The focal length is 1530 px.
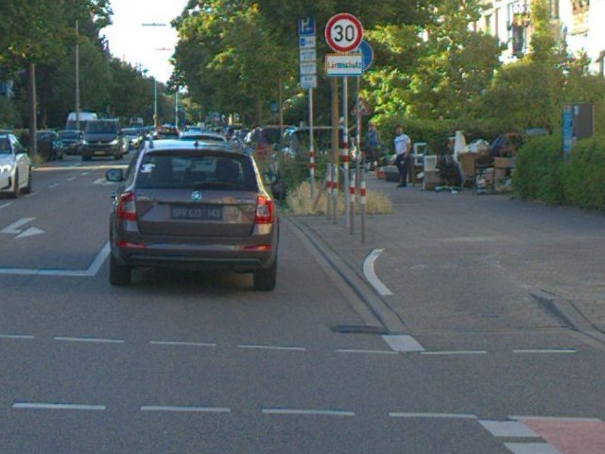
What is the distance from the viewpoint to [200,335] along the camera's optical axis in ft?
40.3

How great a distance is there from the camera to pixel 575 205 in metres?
28.0

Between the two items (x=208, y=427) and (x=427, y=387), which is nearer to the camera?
(x=208, y=427)

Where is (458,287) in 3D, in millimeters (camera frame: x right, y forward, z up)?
(1573, 15612, -573)

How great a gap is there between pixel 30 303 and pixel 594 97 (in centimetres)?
2044

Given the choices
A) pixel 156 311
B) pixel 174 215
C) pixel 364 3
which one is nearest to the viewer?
pixel 156 311

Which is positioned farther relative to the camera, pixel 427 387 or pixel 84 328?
pixel 84 328

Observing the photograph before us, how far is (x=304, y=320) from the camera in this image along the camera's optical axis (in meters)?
13.7

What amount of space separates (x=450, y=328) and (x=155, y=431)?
585 centimetres

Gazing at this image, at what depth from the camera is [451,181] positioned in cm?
3711

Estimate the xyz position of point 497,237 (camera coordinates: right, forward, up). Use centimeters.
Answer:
(272, 2162, -13)

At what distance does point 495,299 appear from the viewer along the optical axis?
581 inches

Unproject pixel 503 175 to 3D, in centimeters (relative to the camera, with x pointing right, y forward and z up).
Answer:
(470, 3614, 116)

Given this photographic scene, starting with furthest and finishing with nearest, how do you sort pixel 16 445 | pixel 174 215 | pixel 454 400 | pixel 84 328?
pixel 174 215 > pixel 84 328 > pixel 454 400 > pixel 16 445

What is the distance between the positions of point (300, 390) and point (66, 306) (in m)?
4.63

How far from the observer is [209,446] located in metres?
7.63

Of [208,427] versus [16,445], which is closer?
[16,445]

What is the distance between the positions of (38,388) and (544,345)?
15.1ft

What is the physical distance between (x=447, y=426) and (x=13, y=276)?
8.59 m

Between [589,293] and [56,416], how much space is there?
24.5 feet

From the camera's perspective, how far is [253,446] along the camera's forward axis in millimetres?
7570

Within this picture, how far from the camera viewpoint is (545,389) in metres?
9.88

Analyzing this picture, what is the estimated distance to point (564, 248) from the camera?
19675 millimetres
